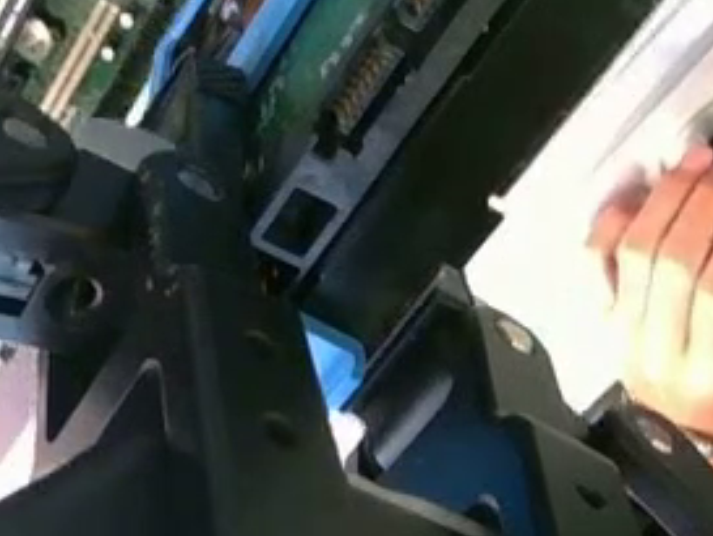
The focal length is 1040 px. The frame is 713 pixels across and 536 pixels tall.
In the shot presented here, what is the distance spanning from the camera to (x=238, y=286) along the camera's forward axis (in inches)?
3.97

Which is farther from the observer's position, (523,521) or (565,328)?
(565,328)

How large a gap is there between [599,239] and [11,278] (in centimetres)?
43.0

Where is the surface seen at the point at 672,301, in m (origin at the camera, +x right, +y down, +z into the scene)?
(0.138, 0.014, 0.476)

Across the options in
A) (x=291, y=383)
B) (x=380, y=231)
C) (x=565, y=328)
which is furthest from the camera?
(x=565, y=328)

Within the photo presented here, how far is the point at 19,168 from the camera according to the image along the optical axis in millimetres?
105

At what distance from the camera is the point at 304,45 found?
146mm

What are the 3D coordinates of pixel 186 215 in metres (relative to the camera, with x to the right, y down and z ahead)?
(-0.019, -0.006, 0.114)

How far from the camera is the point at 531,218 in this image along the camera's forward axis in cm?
52.9

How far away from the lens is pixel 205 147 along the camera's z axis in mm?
137

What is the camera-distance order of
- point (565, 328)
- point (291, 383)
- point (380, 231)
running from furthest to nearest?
point (565, 328), point (380, 231), point (291, 383)

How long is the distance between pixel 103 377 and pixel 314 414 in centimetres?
2.9

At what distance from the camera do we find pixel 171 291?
99mm

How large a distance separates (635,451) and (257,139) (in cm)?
6.5

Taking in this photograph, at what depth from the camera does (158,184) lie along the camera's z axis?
11.7 centimetres

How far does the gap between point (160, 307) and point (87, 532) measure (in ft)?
0.10

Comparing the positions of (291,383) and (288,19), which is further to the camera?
(288,19)

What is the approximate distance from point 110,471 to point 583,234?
1.553 ft

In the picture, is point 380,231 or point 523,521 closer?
point 523,521

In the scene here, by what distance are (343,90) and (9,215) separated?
1.73 inches

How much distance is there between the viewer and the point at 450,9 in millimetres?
122

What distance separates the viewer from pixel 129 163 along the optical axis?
0.397ft

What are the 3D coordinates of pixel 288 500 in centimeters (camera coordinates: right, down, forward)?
(-0.5, 1.7, 7.9)
